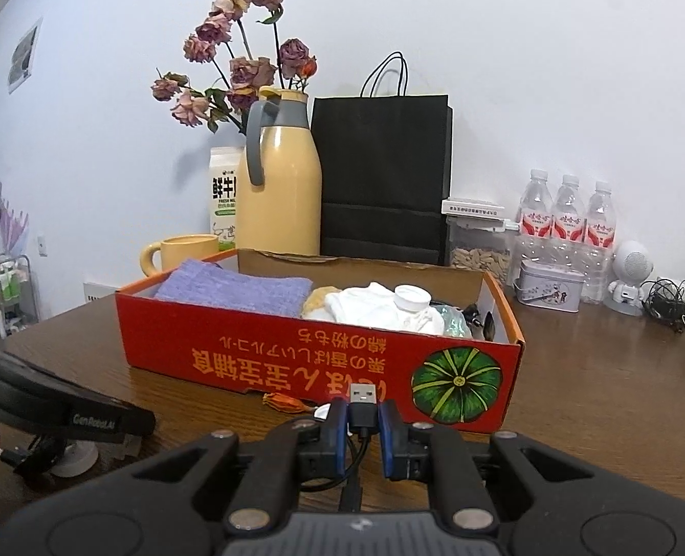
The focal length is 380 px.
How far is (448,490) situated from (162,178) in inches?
42.18

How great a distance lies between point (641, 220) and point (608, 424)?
1.770ft

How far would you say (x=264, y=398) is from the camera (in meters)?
0.26

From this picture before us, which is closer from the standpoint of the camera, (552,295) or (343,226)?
(552,295)

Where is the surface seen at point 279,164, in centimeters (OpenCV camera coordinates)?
(-9.3, -16.8, 53.7)

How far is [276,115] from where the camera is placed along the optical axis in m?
0.54

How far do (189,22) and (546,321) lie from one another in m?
1.11

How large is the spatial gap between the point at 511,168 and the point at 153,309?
635mm

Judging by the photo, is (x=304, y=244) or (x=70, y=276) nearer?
(x=304, y=244)

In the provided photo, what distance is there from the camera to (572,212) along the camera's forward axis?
0.59 meters

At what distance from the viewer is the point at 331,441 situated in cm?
9.3

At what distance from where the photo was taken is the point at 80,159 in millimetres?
1072

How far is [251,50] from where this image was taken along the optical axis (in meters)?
0.77

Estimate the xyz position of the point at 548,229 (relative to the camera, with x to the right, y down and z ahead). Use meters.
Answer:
(0.357, -0.092, 0.595)

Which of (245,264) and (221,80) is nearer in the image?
(245,264)

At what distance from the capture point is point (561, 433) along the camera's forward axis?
0.23m

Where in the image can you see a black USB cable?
(363, 404)

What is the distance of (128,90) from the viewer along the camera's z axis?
935 mm
